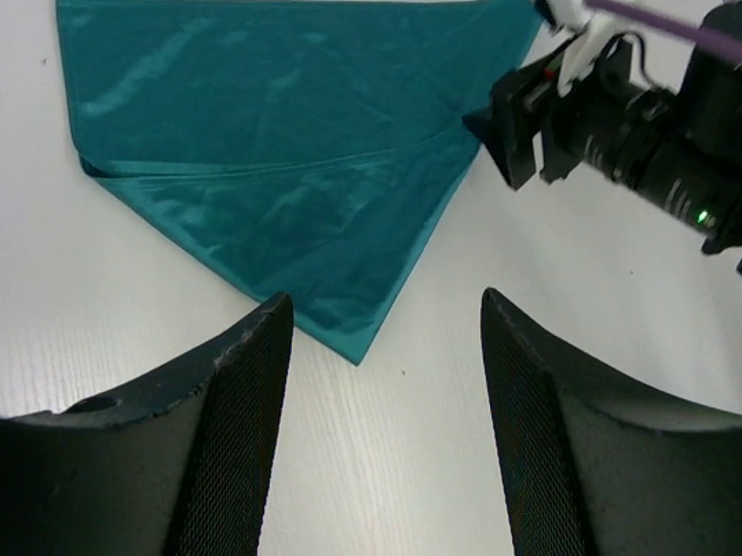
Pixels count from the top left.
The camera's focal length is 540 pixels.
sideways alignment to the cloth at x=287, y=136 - 3.2 inches to the left
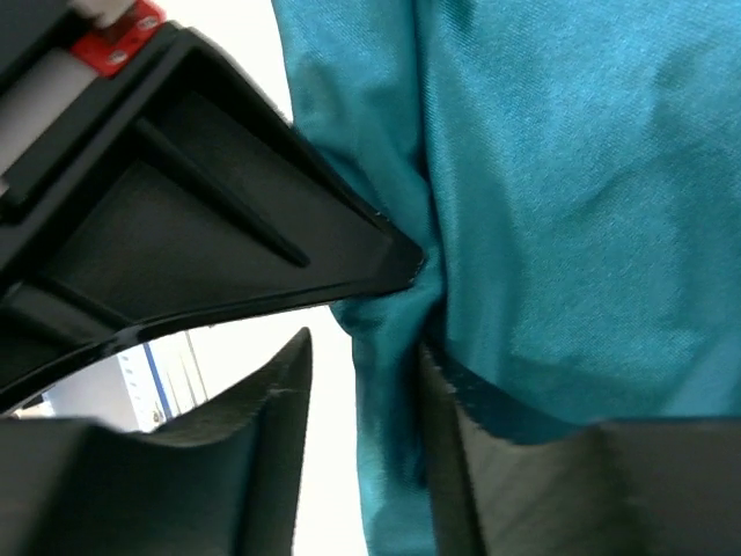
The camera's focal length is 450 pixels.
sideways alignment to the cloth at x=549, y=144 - 1.8 inches to the right
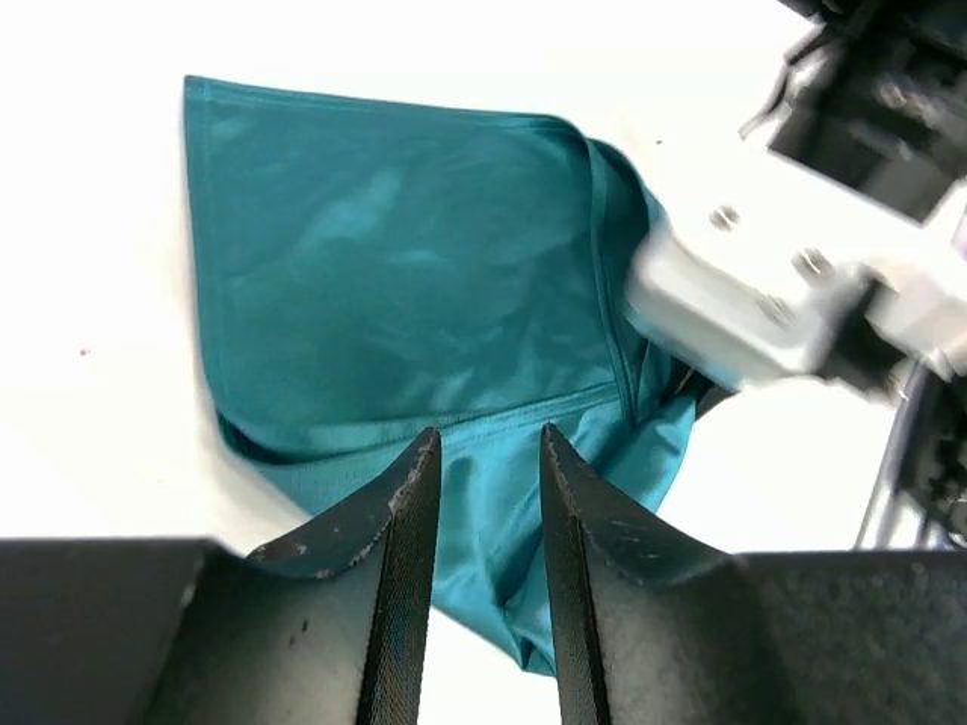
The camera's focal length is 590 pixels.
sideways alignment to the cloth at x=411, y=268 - 1.3 inches to the left
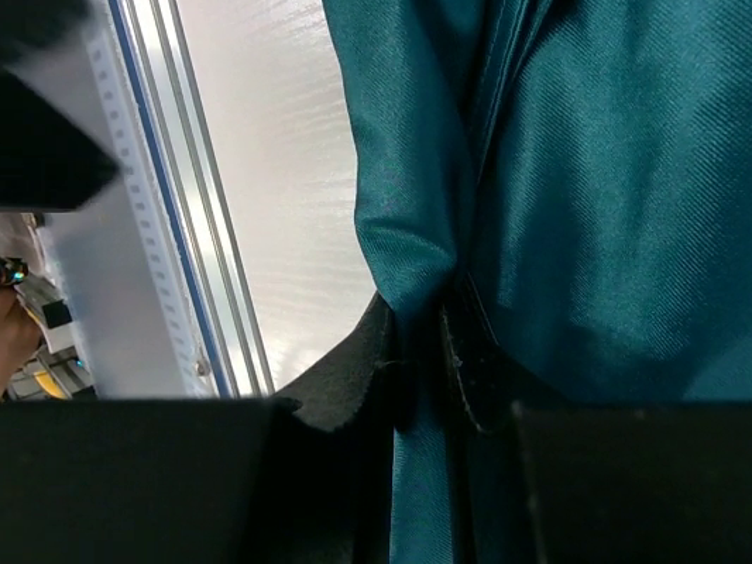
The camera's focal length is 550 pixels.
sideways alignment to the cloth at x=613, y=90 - 1.5 inches to the right
